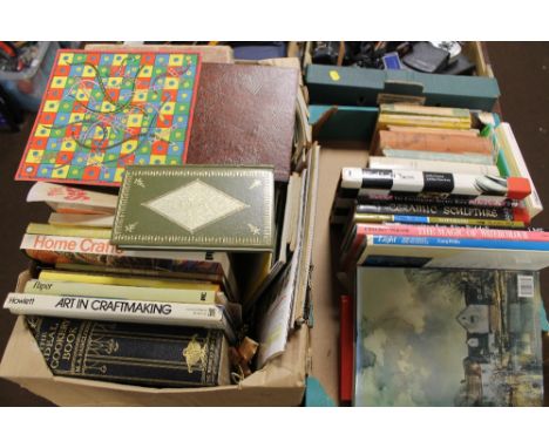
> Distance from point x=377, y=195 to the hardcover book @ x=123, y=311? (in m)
0.344m
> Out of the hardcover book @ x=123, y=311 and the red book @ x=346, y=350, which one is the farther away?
the red book
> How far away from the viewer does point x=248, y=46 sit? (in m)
1.028m
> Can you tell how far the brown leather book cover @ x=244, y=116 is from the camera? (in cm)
76.1cm
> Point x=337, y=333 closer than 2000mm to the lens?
yes
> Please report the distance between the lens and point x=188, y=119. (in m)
0.744m
